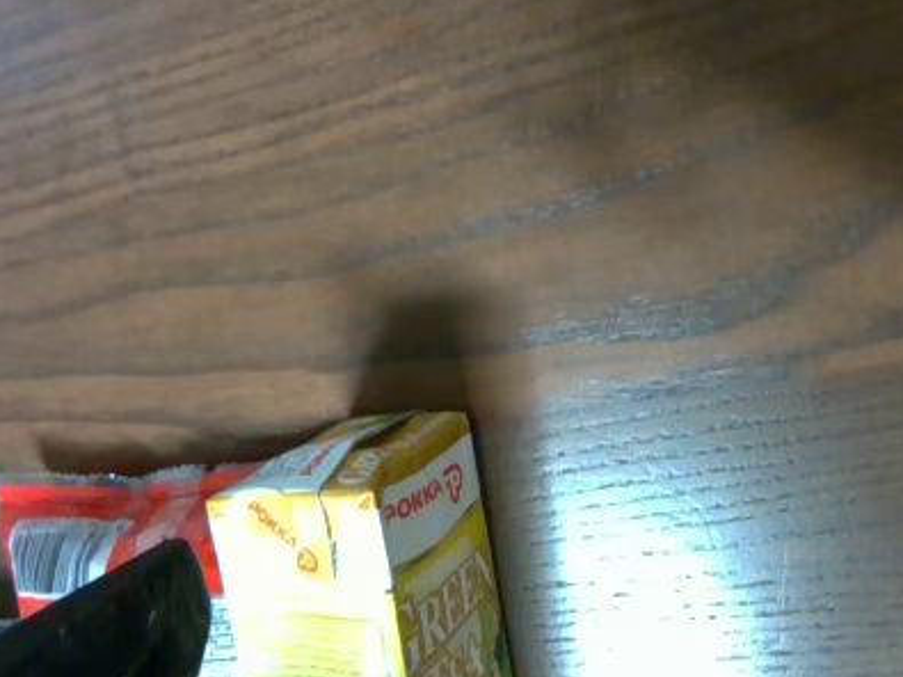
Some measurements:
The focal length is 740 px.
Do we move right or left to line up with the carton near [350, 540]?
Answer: Confirmed: left.
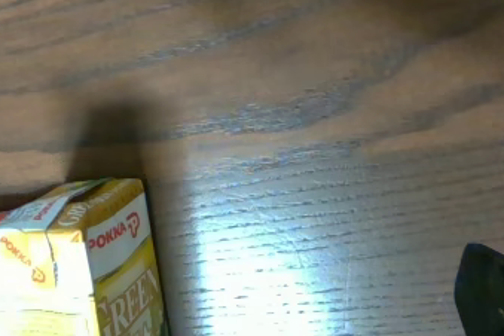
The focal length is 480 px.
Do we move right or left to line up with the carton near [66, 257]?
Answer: Confirmed: left.
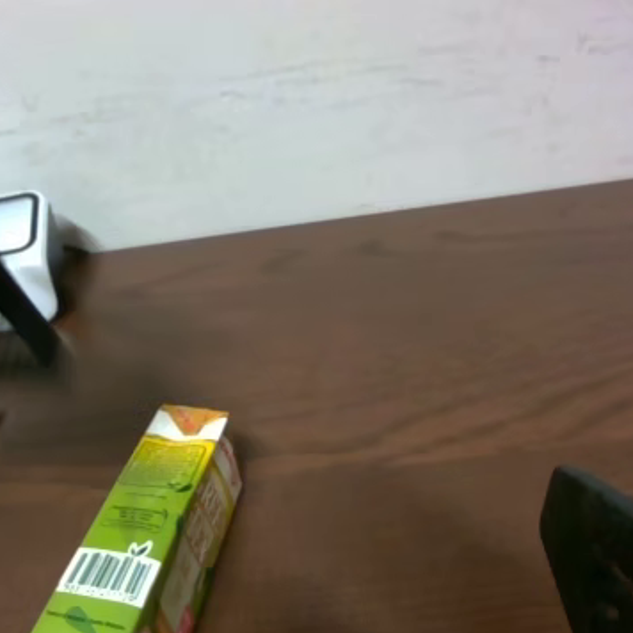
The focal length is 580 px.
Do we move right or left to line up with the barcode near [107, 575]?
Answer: Confirmed: left.
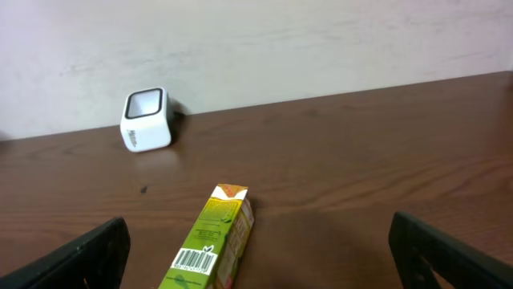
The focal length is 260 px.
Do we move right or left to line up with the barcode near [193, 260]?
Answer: Confirmed: left.
